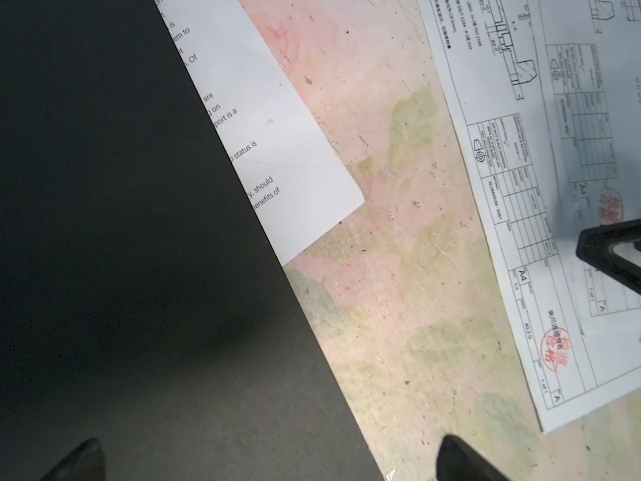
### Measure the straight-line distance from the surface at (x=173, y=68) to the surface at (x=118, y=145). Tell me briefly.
Approximately 1.8 inches.

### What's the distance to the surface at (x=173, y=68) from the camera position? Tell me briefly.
I'd say 6.3 inches.

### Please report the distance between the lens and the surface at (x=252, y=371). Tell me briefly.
Close to 6.2 inches.

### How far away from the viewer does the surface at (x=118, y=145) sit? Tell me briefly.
It's roughly 5.8 inches from the lens.

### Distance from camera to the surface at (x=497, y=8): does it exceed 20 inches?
No

